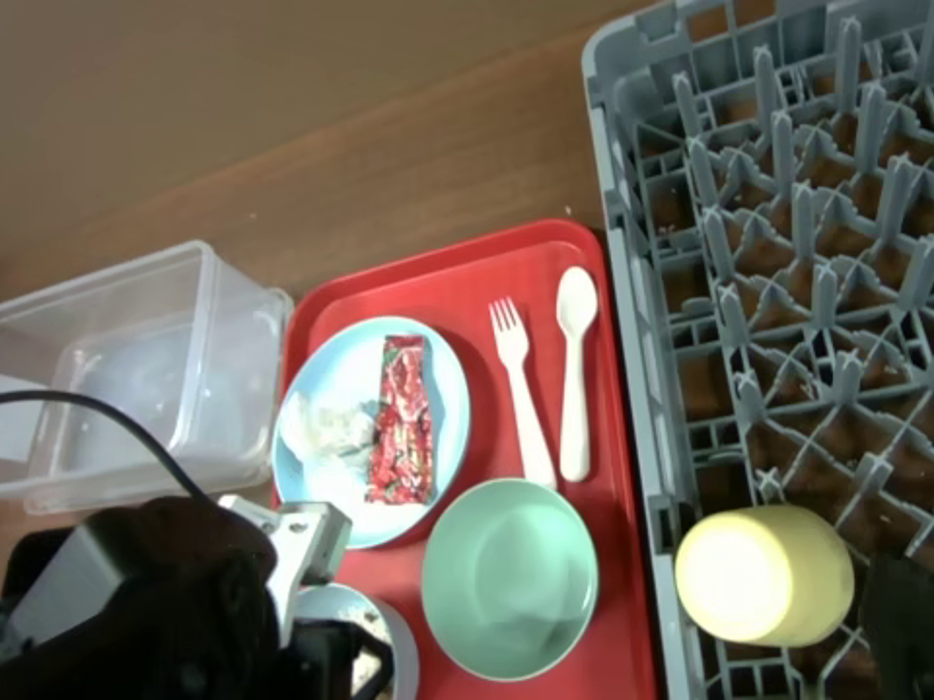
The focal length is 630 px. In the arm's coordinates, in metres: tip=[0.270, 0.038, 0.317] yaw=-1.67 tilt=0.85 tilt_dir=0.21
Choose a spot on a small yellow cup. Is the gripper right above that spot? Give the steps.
Small yellow cup: pixel (765, 566)
Going straight down, the gripper lands at: (721, 587)
Error right in the picture ≈ 0.020 m
Error up in the picture ≈ 0.009 m
Picture right, in the arm's axes = (cos(yaw), sin(yaw)) = (cos(-1.67), sin(-1.67)) = (-0.099, -0.995)
Picture up, in the arm's axes = (-sin(yaw), cos(yaw)) = (0.995, -0.099)
Move = error right · picture right + error up · picture up = 0.020 · (-0.099, -0.995) + 0.009 · (0.995, -0.099) = (0.007, -0.021) m
New position = tip + move = (0.270, 0.038) + (0.007, -0.021) = (0.277, 0.017) m
Length of the move = √(0.007² + (-0.021)²) = 0.022 m
Lined up (within 0.02 m)? 0.022 ≥ 0.02, so no
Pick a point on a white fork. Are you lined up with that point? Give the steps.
White fork: pixel (504, 317)
Going straight down, the gripper lands at: (721, 587)
Error right in the picture ≈ -0.163 m
Error up in the picture ≈ 0.200 m
Picture right, in the arm's axes = (cos(yaw), sin(yaw)) = (cos(-1.67), sin(-1.67)) = (-0.099, -0.995)
Picture up, in the arm's axes = (-sin(yaw), cos(yaw)) = (0.995, -0.099)
Move = error right · picture right + error up · picture up = -0.163 · (-0.099, -0.995) + 0.200 · (0.995, -0.099) = (0.215, 0.142) m
New position = tip + move = (0.270, 0.038) + (0.215, 0.142) = (0.485, 0.180) m
Length of the move = √(0.215² + 0.142²) = 0.258 m
Lined up (within 0.02 m)? 0.258 ≥ 0.02, so no
